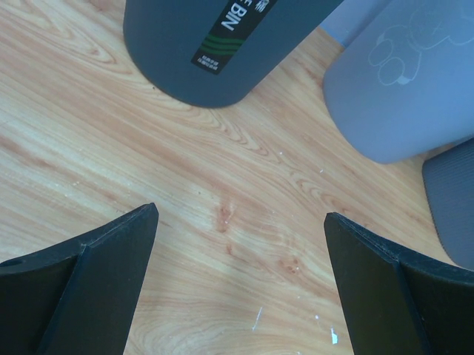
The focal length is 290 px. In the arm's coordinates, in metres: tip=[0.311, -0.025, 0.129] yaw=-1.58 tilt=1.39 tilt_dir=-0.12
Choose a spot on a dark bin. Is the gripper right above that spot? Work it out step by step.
Dark bin: at (215, 44)
Spot straight below the gripper: (171, 258)
Offset right in the image ≈ -0.013 m (measured in the arm's xy plane; from this camera angle, the point appears right of the landing spot)
Offset up in the image ≈ 0.149 m
Image right, in the arm's axes = (cos(yaw), sin(yaw)) = (cos(-1.58), sin(-1.58)) = (-0.009, -1.000)
Image up, in the arm's axes = (-sin(yaw), cos(yaw)) = (1.000, -0.009)
Move = offset right × image right + offset up × image up = -0.013 × (-0.009, -1.000) + 0.149 × (1.000, -0.009) = (0.149, 0.012) m
Goal = tip + move = (0.311, -0.025) + (0.149, 0.012) = (0.460, -0.013) m
Distance to move = √(0.149² + 0.012²) = 0.149 m
Lined up (within 0.02 m)? 0.149 ≥ 0.02, so no
